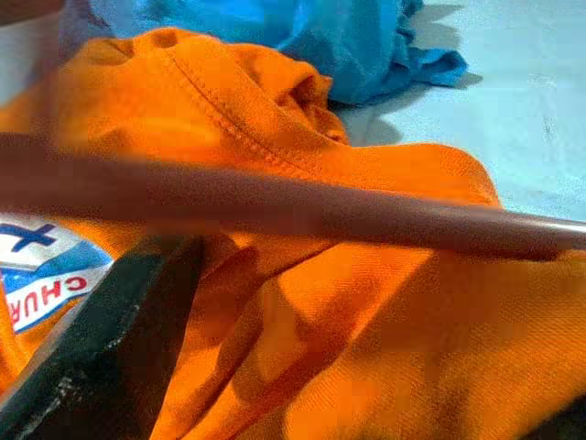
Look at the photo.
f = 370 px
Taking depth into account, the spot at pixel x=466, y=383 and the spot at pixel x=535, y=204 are 15.2 centimeters apart.
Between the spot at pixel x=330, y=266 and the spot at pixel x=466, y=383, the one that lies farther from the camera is the spot at pixel x=330, y=266.
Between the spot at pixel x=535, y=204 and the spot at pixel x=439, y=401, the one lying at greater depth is the spot at pixel x=535, y=204.
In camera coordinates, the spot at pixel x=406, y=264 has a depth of 8.1 centimeters.
